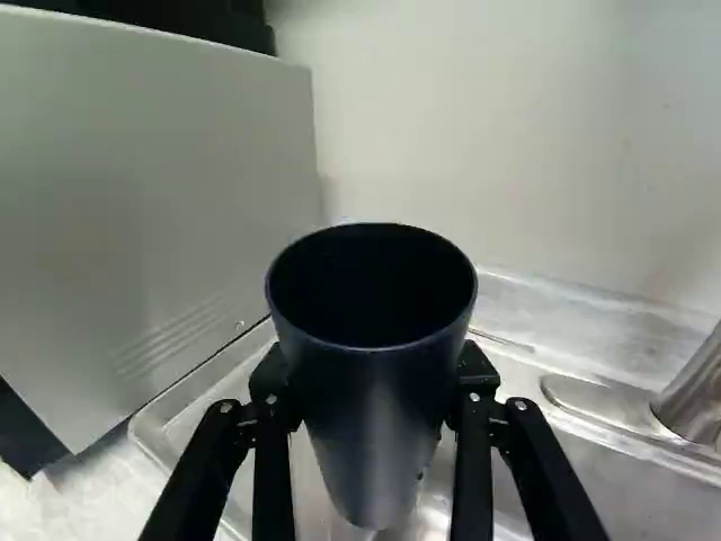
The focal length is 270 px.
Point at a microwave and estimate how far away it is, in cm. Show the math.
Location: (145, 225)
Edge pixels: (162, 32), (162, 389)
Size in the image = 389 − 32 = 357 px
Actual size ≈ 30.1 cm
Depth = focal length × actual size ÷ size in the image = 270 × 30.1 ÷ 357 = 22.8 cm
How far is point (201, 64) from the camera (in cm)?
21.5
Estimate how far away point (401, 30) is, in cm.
32.2
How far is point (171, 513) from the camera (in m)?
0.081
